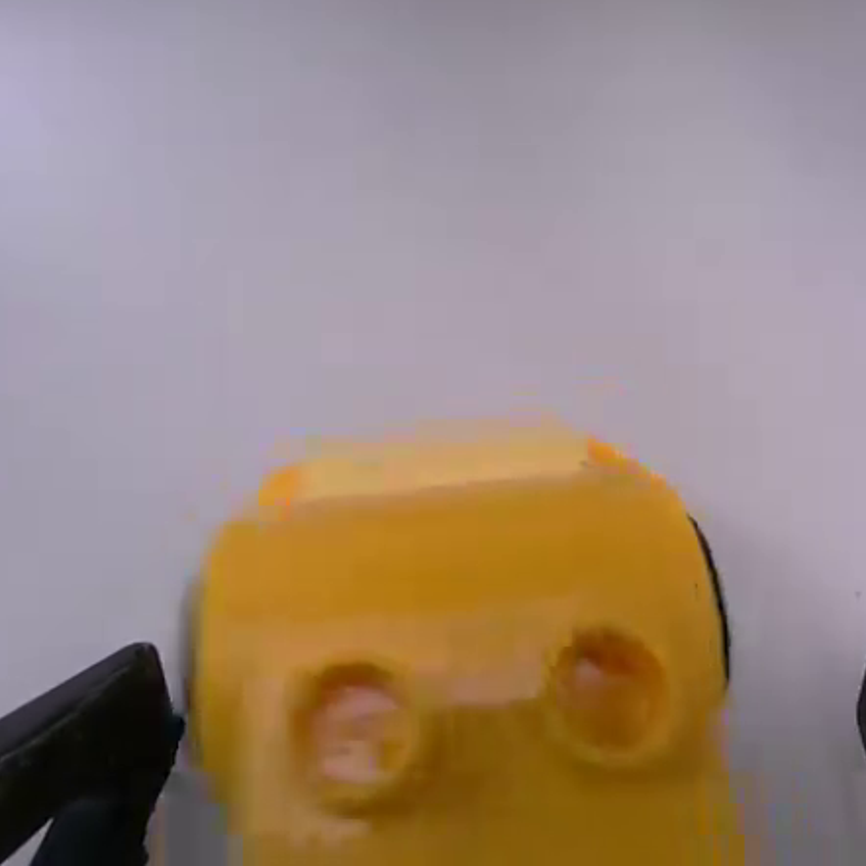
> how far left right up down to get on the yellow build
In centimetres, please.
left 0.6 cm and up 1.9 cm
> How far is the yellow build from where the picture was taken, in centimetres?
7.5 cm
